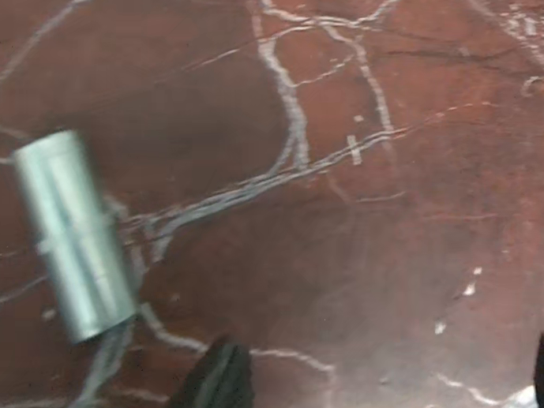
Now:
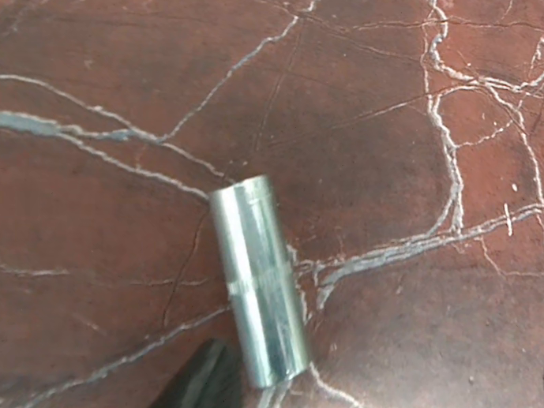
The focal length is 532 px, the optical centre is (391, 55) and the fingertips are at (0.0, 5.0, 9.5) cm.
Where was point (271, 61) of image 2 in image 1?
[82, 22]
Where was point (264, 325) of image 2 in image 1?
[83, 279]
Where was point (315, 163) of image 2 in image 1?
[140, 119]
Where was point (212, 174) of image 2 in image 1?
[23, 142]
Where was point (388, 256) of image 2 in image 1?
[228, 200]
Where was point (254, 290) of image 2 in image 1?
[67, 245]
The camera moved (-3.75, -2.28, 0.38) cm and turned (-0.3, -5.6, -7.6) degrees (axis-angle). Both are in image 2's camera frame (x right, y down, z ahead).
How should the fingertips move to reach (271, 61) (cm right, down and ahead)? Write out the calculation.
Same point in image 1: (82, 22)
Lens distortion: small
With the camera's turn undone = (82, 22) rotated by (0.3, 5.6, 7.6) degrees = (154, -14)
Shift in x = 154 - 271 = -117 px
Pixels from centre = 154 - 391 = -237 px
Depth = (focal length × move right - pixels from centre × move ahead) / shift = (532 × (-3.75) - (-237) × 0.38) / (-117) = (-1995 - (-90.06)) / (-117) = -1904.94 / (-117) = 16.3 cm
Right of the camera = (x - centre x) × depth / focal length = (271 - 391) × 16.3 / 532 = -3.7 cm
Down from the camera = (y - centre y) × depth / focal length = (61 - 55) × 16.3 / 532 = 0.2 cm
Offset = (right, down, depth) - fingertips = (-3.7, 0.2, 16.3) - (0.0, 5.0, 9.5) = (-3.7, -4.8, 6.8) cm
If I closed now, would that point be between the fingertips? no
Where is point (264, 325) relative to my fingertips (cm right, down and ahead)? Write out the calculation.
Same point in image 1: (83, 279)
Lens distortion: small
With the camera's turn undone = (83, 279) rotated by (0.3, 5.6, 7.6) degrees = (125, 227)
Shift in x = 125 - 264 = -139 px
Pixels from centre = 125 - 391 = -266 px
Depth = (focal length × move right - pixels from centre × move ahead) / shift = (532 × (-3.75) - (-266) × 0.38) / (-139) = (-1995 - (-101.08)) / (-139) = -1893.92 / (-139) = 13.6 cm
Right of the camera ≈ -3.3 cm
Down from the camera ≈ 6.5 cm
Offset = (right, down, depth) - fingertips = (-3.3, 6.5, 13.6) - (0.0, 5.0, 9.5) = (-3.3, 1.5, 4.1) cm
If I closed now, would that point be between the fingertips? no
